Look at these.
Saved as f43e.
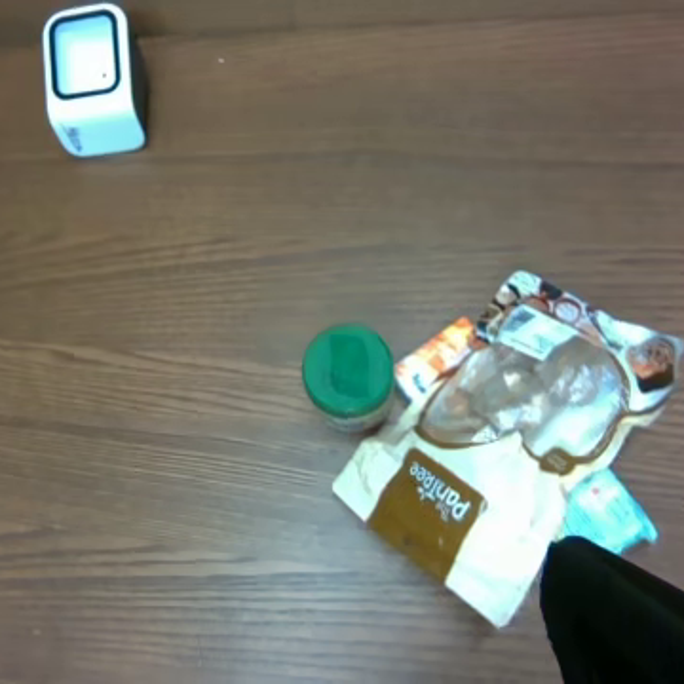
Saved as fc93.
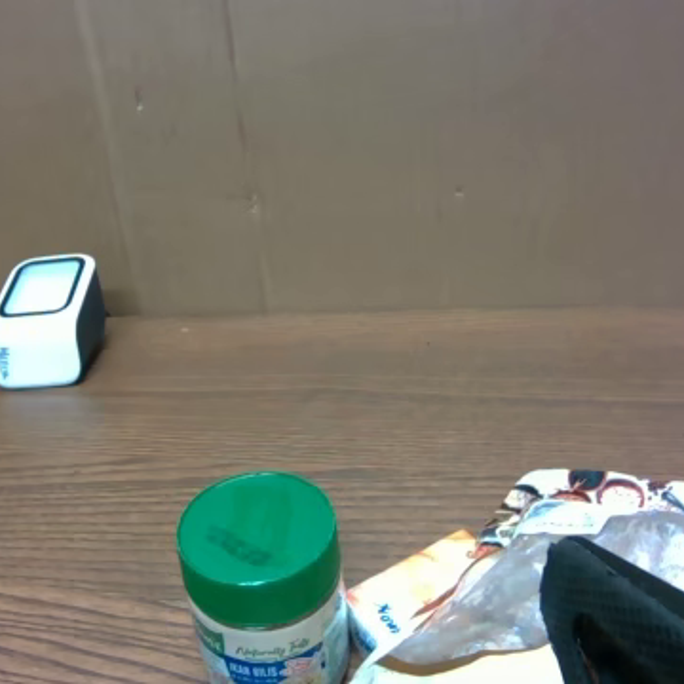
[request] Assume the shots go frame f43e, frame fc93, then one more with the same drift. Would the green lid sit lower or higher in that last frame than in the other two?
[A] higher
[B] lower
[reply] B
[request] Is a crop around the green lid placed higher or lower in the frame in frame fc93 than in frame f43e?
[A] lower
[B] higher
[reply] A
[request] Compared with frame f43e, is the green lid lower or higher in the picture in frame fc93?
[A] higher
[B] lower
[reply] B
